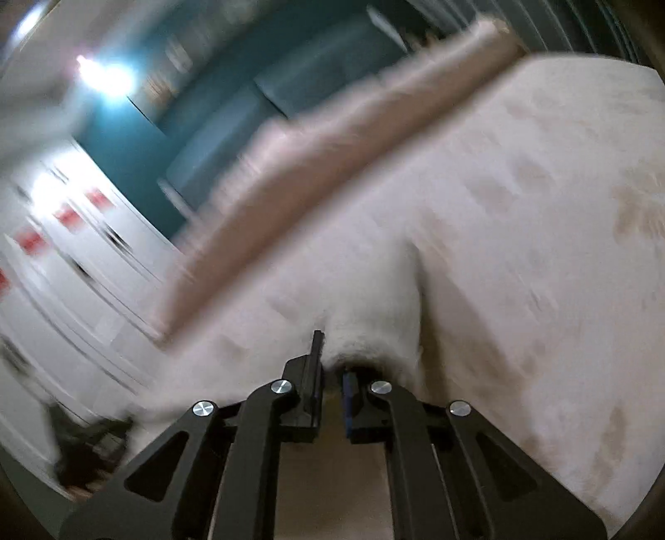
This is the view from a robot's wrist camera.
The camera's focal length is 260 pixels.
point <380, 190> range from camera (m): 0.429
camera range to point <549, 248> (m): 0.149
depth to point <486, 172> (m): 0.259
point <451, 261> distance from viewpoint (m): 0.220
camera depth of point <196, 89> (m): 1.261
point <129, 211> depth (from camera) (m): 1.495
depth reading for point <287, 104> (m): 1.254
